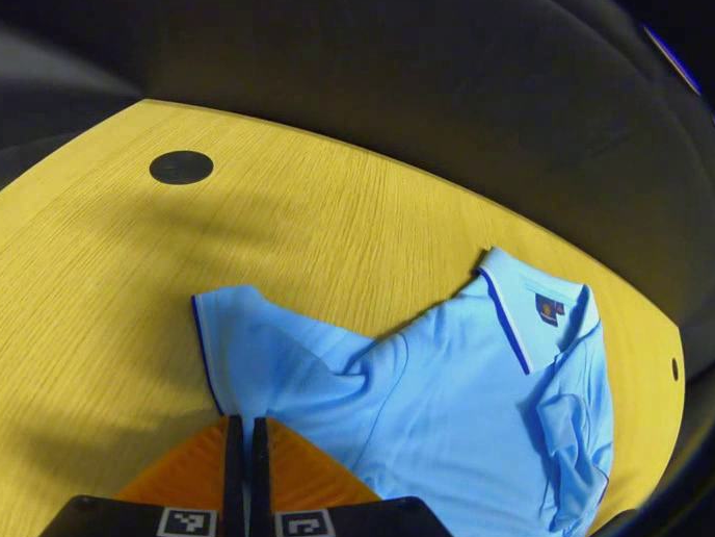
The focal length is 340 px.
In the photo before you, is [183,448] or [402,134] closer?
[183,448]

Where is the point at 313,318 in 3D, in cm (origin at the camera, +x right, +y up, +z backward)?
(-2.4, -3.2, -18.4)

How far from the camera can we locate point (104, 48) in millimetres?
216

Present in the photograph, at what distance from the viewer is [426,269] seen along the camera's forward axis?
25.5cm

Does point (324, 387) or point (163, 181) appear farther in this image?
point (163, 181)

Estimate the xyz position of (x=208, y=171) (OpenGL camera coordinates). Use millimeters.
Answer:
(-123, 98, -254)

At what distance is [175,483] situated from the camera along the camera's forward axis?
2.77 inches

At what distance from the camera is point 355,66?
24.1 cm

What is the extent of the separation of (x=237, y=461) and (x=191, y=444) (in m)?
0.021

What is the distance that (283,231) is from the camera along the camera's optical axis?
23.3cm

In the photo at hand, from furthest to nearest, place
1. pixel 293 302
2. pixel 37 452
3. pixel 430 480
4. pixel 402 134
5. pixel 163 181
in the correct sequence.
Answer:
pixel 402 134, pixel 163 181, pixel 293 302, pixel 430 480, pixel 37 452

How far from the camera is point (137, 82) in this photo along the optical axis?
0.281 meters

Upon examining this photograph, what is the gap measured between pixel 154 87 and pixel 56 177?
19.2 centimetres

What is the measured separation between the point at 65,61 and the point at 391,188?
1.338 feet

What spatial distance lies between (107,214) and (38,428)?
0.177 meters

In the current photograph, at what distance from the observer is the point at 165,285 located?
0.564ft

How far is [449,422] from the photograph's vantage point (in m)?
0.173

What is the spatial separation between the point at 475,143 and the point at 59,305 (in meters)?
0.376

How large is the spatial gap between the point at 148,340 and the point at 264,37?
28.7 cm

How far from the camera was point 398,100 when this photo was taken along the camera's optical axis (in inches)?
10.70

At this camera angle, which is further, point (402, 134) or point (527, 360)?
point (402, 134)

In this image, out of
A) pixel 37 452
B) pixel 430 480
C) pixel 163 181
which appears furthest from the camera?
pixel 163 181

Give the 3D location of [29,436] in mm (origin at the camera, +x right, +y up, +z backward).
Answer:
(-152, -100, -82)
